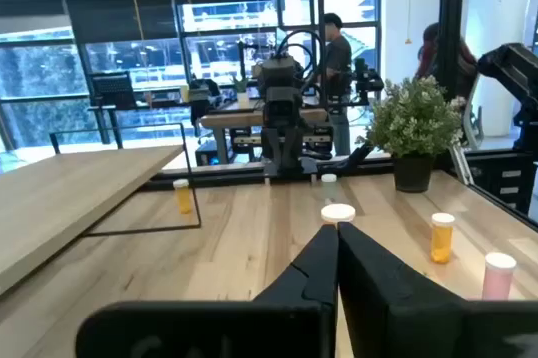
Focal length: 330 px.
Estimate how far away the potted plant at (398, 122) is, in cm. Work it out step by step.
True size ≈ 14.8 cm
Edge pixels: (374, 107), (443, 151)
Size in pixels = sqrt((443 - 374)^2 + (151 - 107)^2) = 82 px
Depth = focal length * true size / size in pixels = 330 * 14.8 / 82 = 59.6 cm
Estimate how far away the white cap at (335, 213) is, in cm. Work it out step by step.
True size ≈ 4.5 cm
Edge pixels: (321, 213), (355, 213)
Size in pixels = 355 - 321 = 34 px
Depth = focal length * true size / size in pixels = 330 * 4.5 / 34 = 43.7 cm
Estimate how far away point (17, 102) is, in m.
3.816
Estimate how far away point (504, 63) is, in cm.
88.4
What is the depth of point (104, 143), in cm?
388.7
